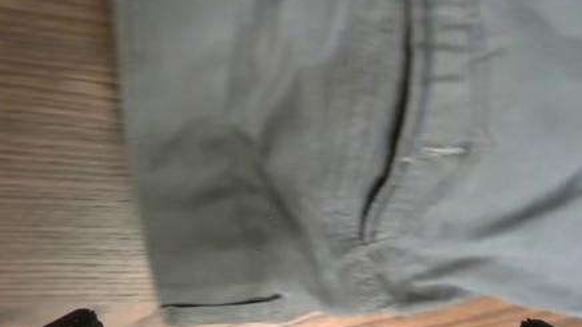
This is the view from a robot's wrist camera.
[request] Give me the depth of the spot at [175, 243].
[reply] Approximately 202 mm.
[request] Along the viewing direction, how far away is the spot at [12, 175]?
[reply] Approximately 175 mm.
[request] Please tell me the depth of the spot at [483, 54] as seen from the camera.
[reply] Approximately 196 mm.
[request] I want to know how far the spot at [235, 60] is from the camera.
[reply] Approximately 175 mm.
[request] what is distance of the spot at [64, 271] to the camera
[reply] Approximately 196 mm.
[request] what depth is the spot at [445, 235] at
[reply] Approximately 231 mm.
